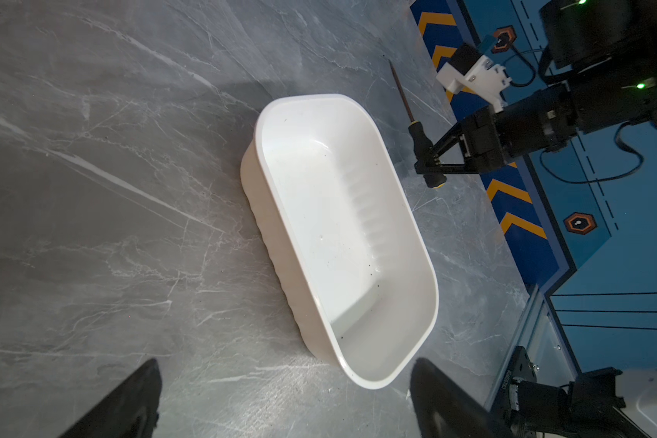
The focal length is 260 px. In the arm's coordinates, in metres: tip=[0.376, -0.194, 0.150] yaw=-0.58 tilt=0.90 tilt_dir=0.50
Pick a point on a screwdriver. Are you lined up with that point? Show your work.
Screwdriver: at (421, 143)
Going straight down, the gripper lands at: (199, 342)
Error right in the picture ~ 0.279 m
Error up in the picture ~ 0.242 m
Picture right, in the arm's axes = (cos(yaw), sin(yaw)) = (cos(-0.58), sin(-0.58)) = (0.836, -0.548)
Picture up, in the arm's axes = (-sin(yaw), cos(yaw)) = (0.548, 0.836)
Move = error right * picture right + error up * picture up = 0.279 * (0.836, -0.548) + 0.242 * (0.548, 0.836) = (0.366, 0.049) m
Target = tip + move = (0.376, -0.194) + (0.366, 0.049) = (0.742, -0.145) m
Distance to move = sqrt(0.366**2 + 0.049**2) = 0.369 m
Lined up (within 0.02 m)? 0.369 >= 0.02, so no
